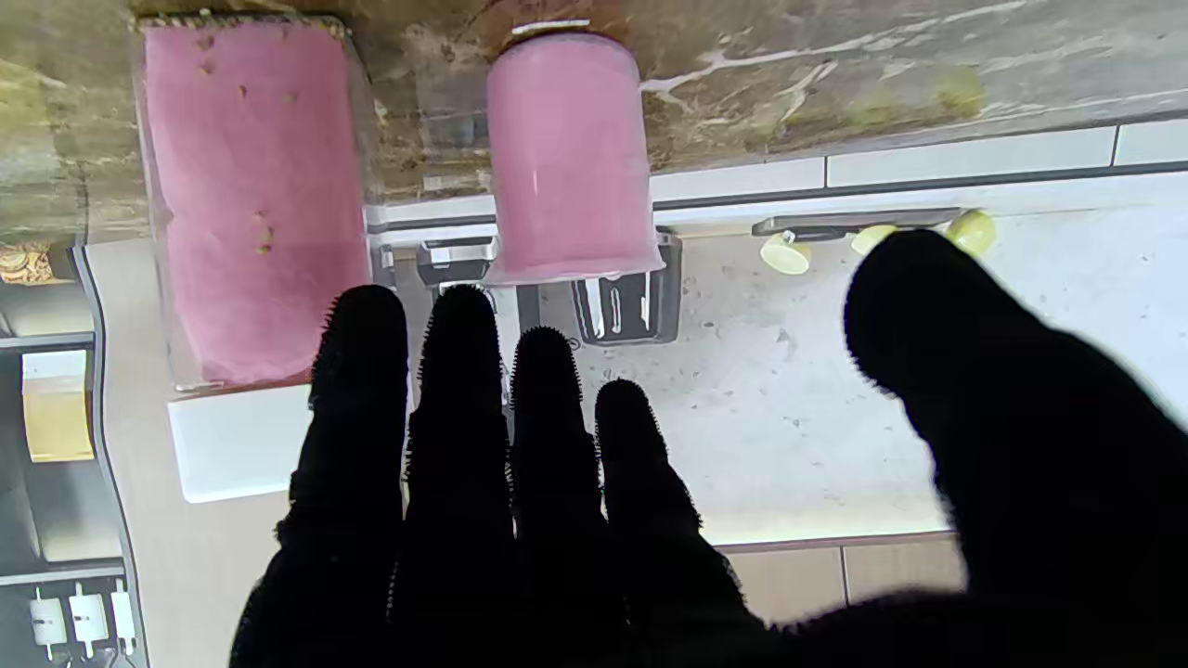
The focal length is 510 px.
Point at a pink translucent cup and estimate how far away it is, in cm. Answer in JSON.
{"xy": [571, 168], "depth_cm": 17.3}
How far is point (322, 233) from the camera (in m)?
0.150
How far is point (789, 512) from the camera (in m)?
0.506
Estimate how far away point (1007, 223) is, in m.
0.449
